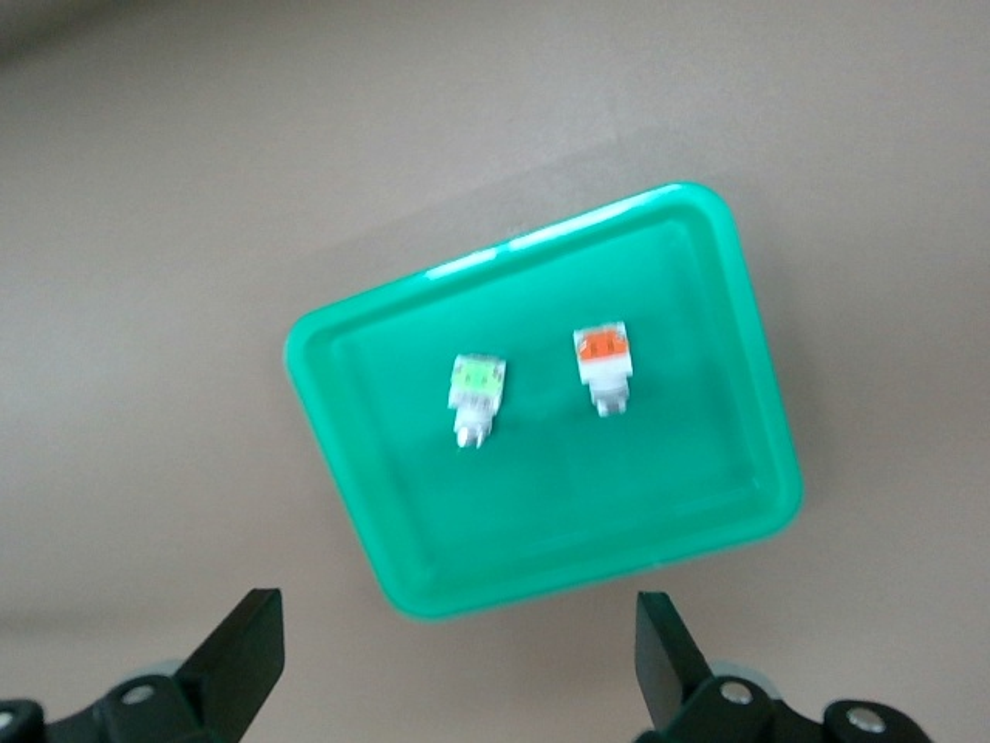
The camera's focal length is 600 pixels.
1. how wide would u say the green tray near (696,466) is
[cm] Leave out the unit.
33.0
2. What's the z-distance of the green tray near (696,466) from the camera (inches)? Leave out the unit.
18.0
